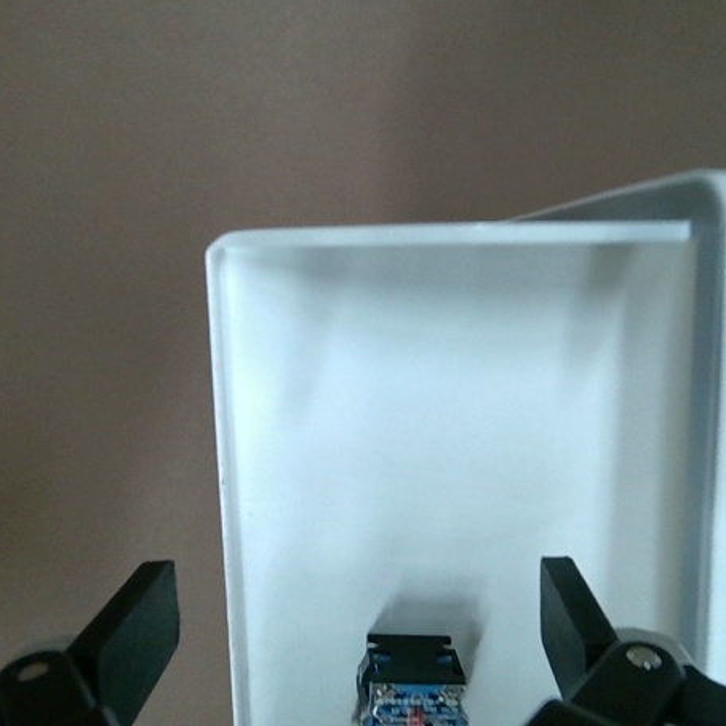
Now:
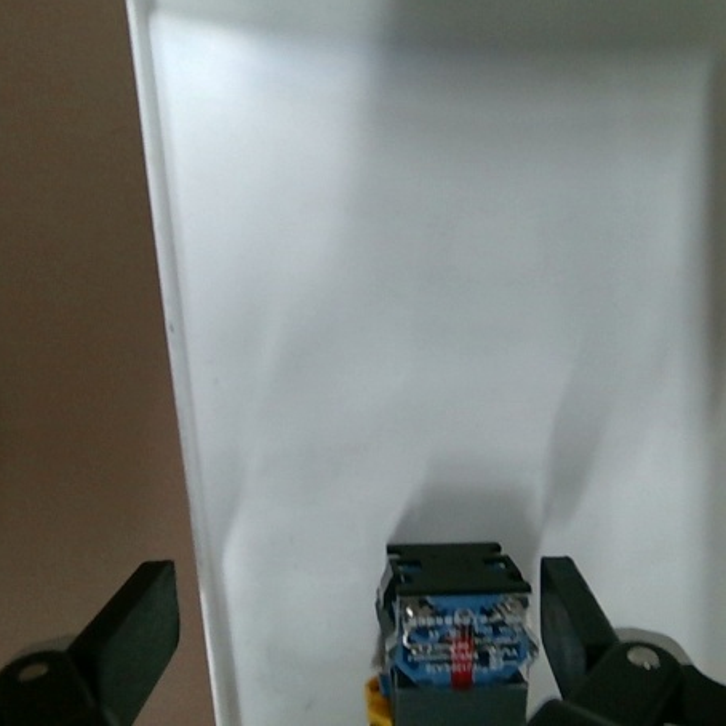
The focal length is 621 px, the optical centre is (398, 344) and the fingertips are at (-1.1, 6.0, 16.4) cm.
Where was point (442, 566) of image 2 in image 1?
[405, 657]
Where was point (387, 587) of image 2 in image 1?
[365, 671]
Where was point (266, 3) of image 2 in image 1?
[303, 257]
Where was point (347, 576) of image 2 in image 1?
[337, 655]
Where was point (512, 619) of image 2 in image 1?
[451, 702]
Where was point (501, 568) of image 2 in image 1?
[448, 661]
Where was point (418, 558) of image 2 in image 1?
[389, 649]
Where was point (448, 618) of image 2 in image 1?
[406, 699]
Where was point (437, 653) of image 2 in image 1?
[397, 723]
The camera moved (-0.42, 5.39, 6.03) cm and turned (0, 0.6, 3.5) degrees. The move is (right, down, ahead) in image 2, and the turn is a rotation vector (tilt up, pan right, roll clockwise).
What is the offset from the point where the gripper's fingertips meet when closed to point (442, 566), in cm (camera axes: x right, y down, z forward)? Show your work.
Same point in image 1: (405, 657)
Lens distortion: small
Corrected for the turn = (405, 657) rotated by (0, -0.6, -3.5) degrees = (418, 656)
Shift in y = 656 - 566 = 90 px
Pixels from centre = 656 - 344 = 312 px
Depth = (focal length * move down - pixels from centre * move ahead) / shift = (621 * 5.39 - 312 * 6.03) / 90 = (3347.19 - 1881.36) / 90 = 1465.83 / 90 = 16.3 cm
Right of the camera = (x - centre x) * depth / focal length = (442 - 398) * 16.3 / 621 = 1.2 cm
Down from the camera = (y - centre y) * depth / focal length = (566 - 344) * 16.3 / 621 = 5.8 cm
From the fingertips = (right, down, depth) - fingertips = (1.2, 5.8, 16.3) - (-1.1, 6.0, 16.4) = (2.3, -0.2, -0.1) cm
Between the fingers? maybe
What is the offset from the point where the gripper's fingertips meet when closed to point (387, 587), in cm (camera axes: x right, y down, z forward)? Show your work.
Same point in image 1: (365, 671)
Lens distortion: small
Corrected for the turn = (365, 671) rotated by (0, -0.6, -3.5) degrees = (379, 673)
Shift in y = 673 - 587 = 86 px
Pixels from centre = 673 - 344 = 329 px
Depth = (focal length * move down - pixels from centre * move ahead) / shift = (621 * 5.39 - 329 * 6.03) / 86 = (3347.19 - 1983.87) / 86 = 1363.32 / 86 = 15.9 cm
Right of the camera = (x - centre x) * depth / focal length = (387 - 398) * 15.9 / 621 = -0.3 cm
Down from the camera = (y - centre y) * depth / focal length = (587 - 344) * 15.9 / 621 = 6.2 cm
From the fingertips = (right, down, depth) - fingertips = (-0.3, 6.2, 15.9) - (-1.1, 6.0, 16.4) = (0.8, 0.2, -0.5) cm
Between the fingers? yes
